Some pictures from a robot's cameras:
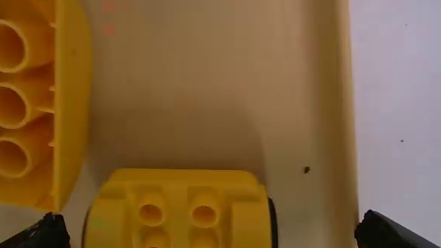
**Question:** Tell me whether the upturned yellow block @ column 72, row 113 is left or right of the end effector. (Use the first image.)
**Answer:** left

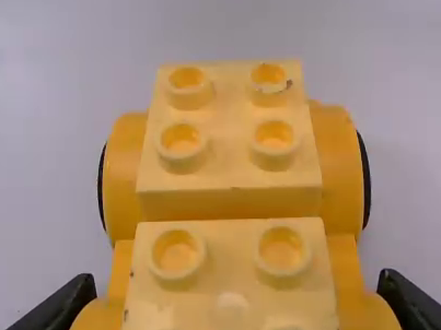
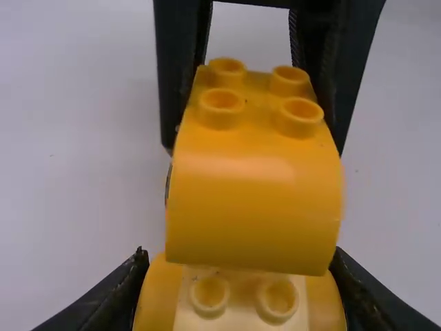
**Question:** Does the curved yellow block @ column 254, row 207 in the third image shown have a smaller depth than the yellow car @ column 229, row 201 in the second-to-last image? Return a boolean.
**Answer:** true

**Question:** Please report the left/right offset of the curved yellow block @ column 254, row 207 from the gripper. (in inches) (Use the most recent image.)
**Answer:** 0.2 inches right

